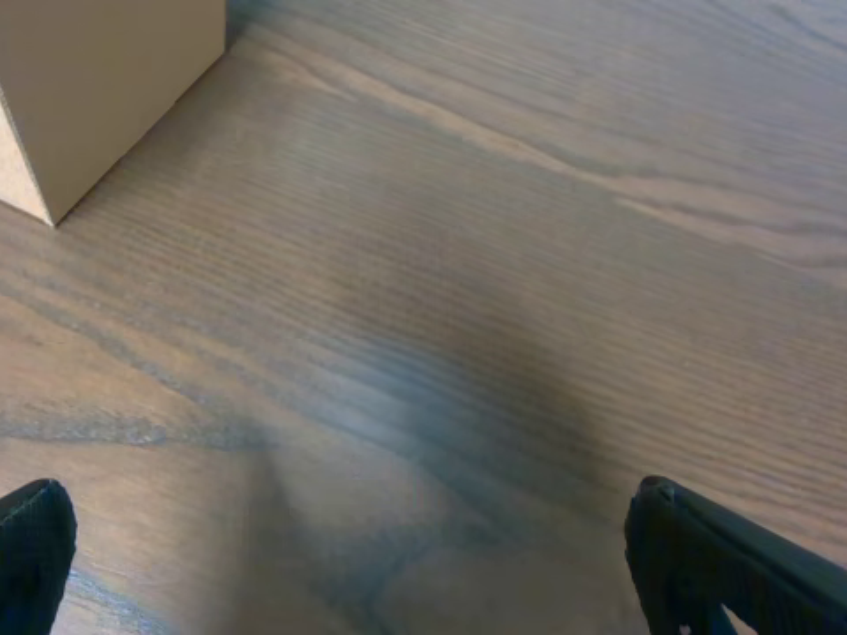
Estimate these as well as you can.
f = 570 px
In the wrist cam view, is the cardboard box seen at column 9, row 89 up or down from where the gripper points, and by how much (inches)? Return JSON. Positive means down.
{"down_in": -2.4}
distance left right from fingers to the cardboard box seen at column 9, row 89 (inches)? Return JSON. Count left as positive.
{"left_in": 4.0}
